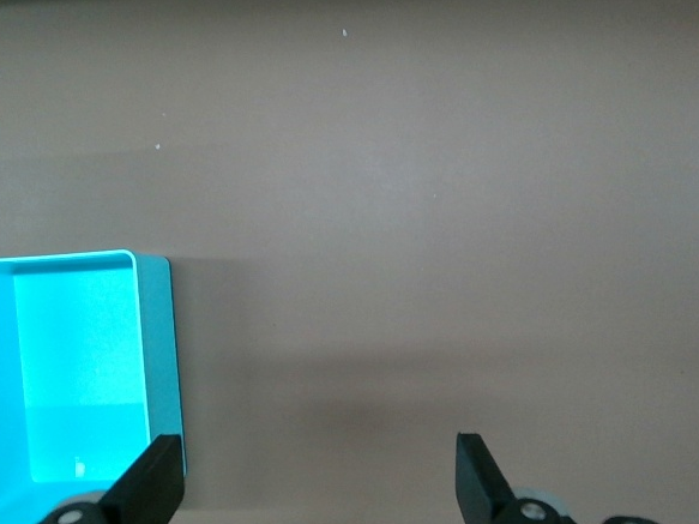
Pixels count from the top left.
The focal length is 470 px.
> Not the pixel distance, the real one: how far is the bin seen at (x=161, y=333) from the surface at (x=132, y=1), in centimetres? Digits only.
43.0
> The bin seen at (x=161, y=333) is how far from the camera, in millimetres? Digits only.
566
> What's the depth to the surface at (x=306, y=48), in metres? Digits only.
0.588
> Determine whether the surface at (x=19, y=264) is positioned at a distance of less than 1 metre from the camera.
yes
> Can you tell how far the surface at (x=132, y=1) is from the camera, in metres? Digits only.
0.601
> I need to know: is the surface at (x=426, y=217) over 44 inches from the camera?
no
